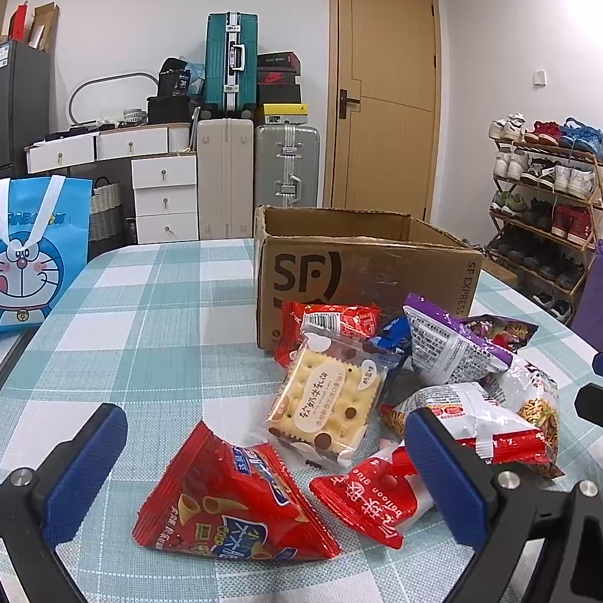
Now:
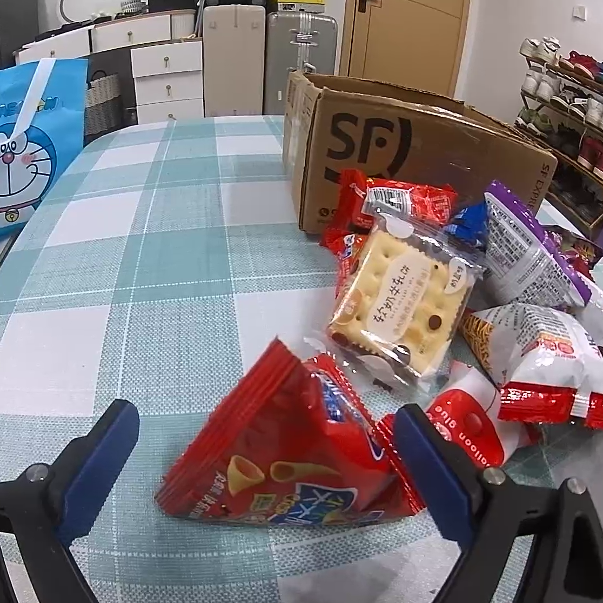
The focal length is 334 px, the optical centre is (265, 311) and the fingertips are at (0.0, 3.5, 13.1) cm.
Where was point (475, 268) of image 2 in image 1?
[385, 367]
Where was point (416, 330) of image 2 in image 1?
[335, 420]
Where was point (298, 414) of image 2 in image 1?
[214, 464]
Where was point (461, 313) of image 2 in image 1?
[375, 402]
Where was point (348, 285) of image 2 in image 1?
[280, 392]
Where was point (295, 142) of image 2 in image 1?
[257, 272]
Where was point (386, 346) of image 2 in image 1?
[311, 435]
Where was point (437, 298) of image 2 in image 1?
[353, 394]
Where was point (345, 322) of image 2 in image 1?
[278, 419]
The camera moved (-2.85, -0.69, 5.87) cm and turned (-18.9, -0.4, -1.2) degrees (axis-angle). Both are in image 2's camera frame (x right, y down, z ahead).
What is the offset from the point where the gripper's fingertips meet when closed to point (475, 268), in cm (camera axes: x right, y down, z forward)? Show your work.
Match in image 1: (385, 367)
Lens distortion: too large to triangulate
Estimated depth ~ 15.0 cm
Right of the camera ~ 11.1 cm
Down from the camera ~ -2.3 cm
From the fingertips = (right, down, depth) - fingertips = (11.1, -2.3, 15.0) - (0.0, 3.5, 13.1) = (11.1, -5.8, 1.9) cm
Between the fingers? no
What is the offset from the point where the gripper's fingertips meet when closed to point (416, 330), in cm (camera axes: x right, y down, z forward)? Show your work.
Match in image 1: (335, 420)
Lens distortion: too large to triangulate
Estimated depth ~ 14.4 cm
Right of the camera ~ 7.1 cm
Down from the camera ~ 0.9 cm
From the fingertips = (right, down, depth) - fingertips = (7.1, 0.9, 14.4) - (0.0, 3.5, 13.1) = (7.1, -2.6, 1.3) cm
Between the fingers? no
